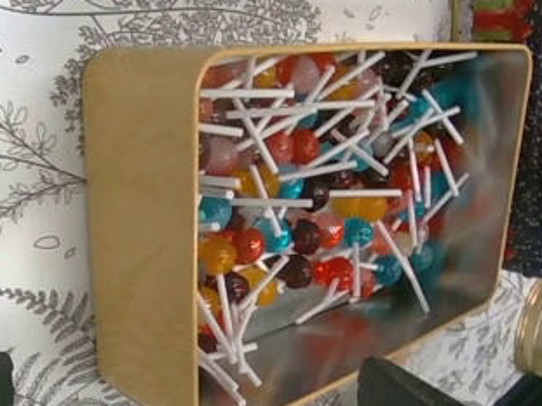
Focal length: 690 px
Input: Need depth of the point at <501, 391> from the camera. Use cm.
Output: It's about 50.0 centimetres away.
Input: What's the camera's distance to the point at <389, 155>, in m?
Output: Somewhere near 0.299 metres.
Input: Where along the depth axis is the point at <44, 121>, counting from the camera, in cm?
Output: Depth: 19.5 centimetres.
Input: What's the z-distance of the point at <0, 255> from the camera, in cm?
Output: The camera is 19.1 centimetres from the point at <0, 255>.
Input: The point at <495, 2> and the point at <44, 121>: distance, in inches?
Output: That's roughly 8.8 inches.
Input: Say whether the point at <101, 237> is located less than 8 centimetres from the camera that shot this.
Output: no
